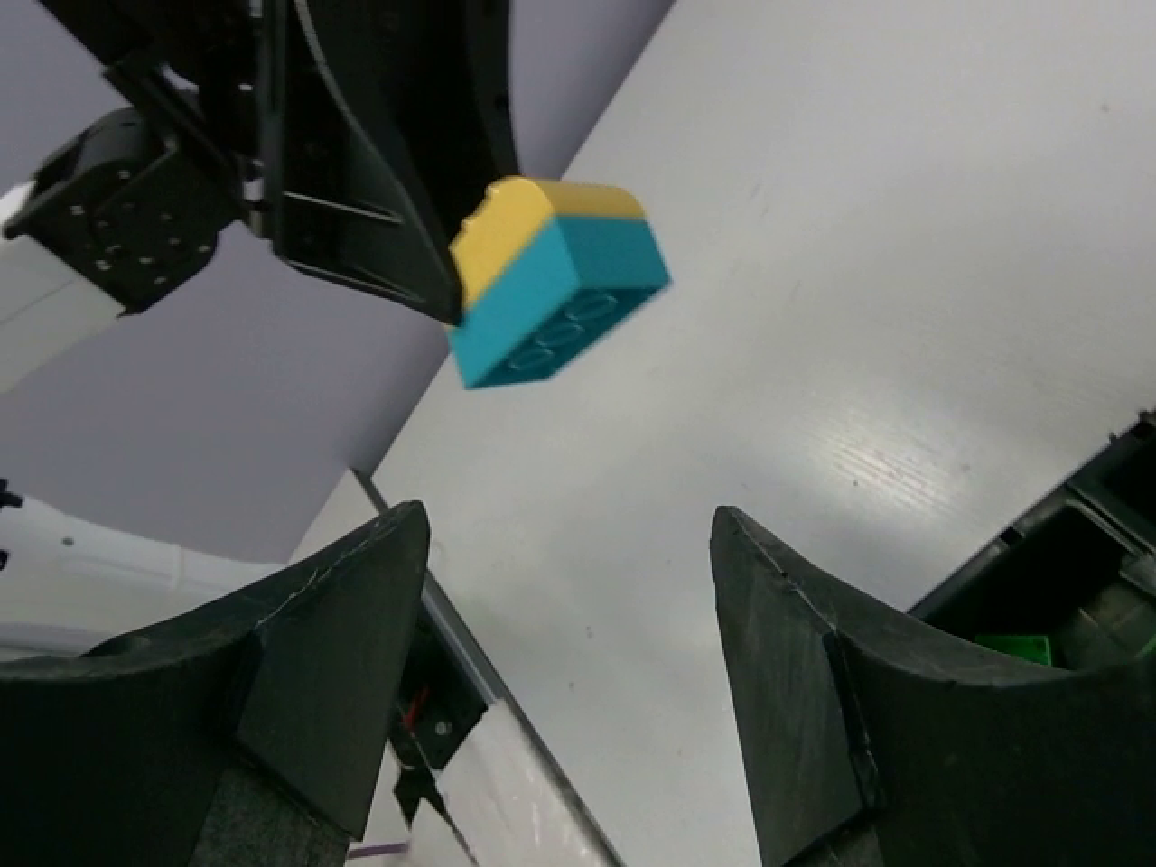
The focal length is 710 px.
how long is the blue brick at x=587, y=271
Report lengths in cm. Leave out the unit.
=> 6.9
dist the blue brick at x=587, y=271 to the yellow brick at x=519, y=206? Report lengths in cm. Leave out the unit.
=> 2.7
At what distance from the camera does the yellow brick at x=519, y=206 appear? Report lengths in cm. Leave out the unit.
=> 17.7
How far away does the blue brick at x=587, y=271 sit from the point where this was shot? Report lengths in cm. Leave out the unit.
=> 16.7
